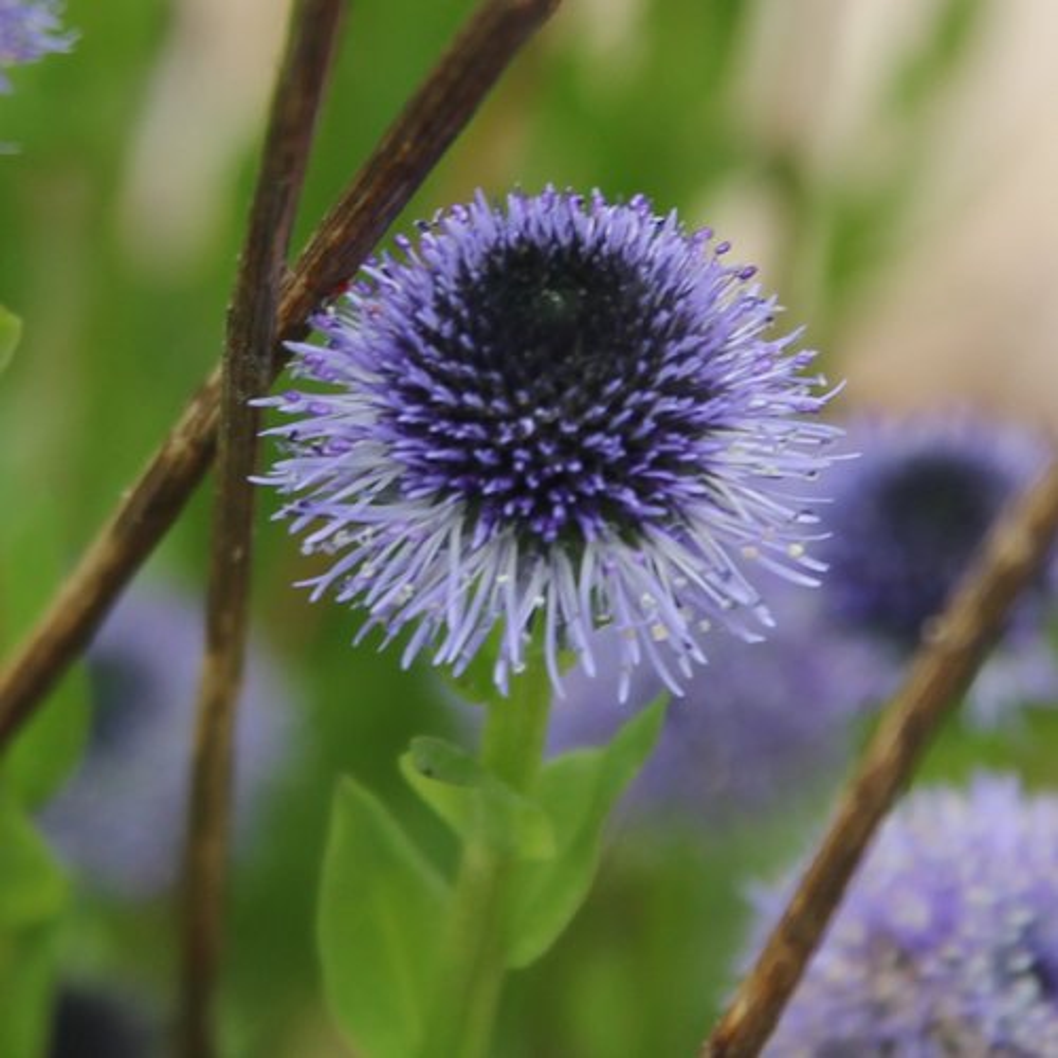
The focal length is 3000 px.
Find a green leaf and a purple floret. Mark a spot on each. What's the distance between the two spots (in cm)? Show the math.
Green leaf: at (574, 834), depth ≈ 11.1 cm
Purple floret: at (555, 439), depth ≈ 10.0 cm
Difference in the image plane ≈ 1.4 cm
Depth difference = 11.1 − 10.0 = 1.1 cm
Straight-line distance = √(difference in the image plane² + depth difference²) = √(1.4² + 1.1²) = 1.8 cm
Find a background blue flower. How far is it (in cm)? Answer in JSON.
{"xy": [155, 745], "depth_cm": 17.4}
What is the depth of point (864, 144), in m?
0.214
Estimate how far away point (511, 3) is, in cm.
9.3
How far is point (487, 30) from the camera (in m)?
0.093
